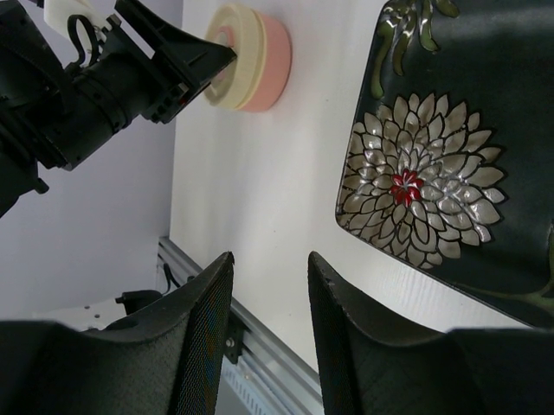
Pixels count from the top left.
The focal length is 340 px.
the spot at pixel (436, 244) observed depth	0.245 metres.
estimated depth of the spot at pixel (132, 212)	0.758 metres.
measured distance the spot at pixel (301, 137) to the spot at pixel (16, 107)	0.259 metres.
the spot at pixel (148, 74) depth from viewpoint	0.313 metres.
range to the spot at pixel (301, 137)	0.385 metres.
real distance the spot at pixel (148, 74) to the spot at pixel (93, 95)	0.055 metres.
